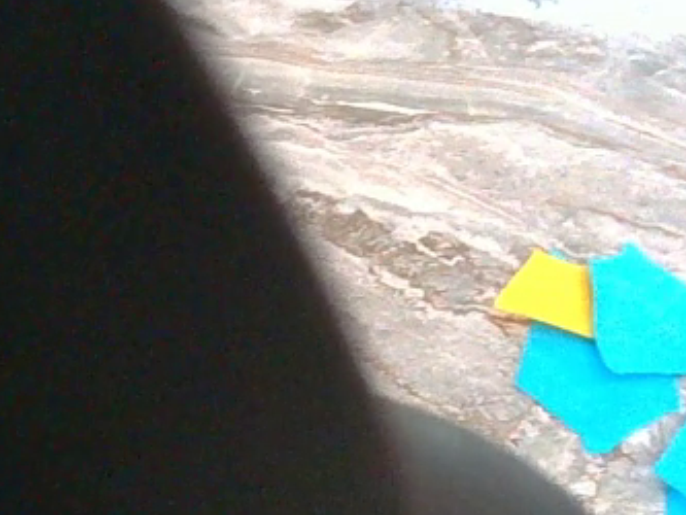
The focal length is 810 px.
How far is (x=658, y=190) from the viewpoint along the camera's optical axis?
1.403ft

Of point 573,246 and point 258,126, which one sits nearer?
point 573,246

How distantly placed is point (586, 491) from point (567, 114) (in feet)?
0.760

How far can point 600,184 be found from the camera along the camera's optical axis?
0.429 m

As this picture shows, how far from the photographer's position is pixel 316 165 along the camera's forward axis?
431 millimetres

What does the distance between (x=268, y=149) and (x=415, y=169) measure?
0.079 m

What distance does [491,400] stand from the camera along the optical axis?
33.8 centimetres

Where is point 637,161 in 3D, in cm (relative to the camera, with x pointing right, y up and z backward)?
(15.4, 5.0, -44.2)

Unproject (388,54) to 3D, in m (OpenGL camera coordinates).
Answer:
(0.026, 0.123, -0.499)

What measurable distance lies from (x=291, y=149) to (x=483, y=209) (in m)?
0.107

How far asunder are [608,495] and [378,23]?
0.328 metres

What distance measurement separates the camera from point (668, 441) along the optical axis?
1.077 feet

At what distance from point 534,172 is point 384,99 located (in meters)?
0.096

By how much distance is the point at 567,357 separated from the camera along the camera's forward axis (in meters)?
0.352

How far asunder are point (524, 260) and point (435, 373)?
8.1 centimetres

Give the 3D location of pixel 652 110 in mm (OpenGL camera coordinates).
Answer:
(172, 82, -471)

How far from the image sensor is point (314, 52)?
49.9 centimetres

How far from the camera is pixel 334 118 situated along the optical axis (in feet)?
1.500

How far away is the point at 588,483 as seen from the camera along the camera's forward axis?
315mm
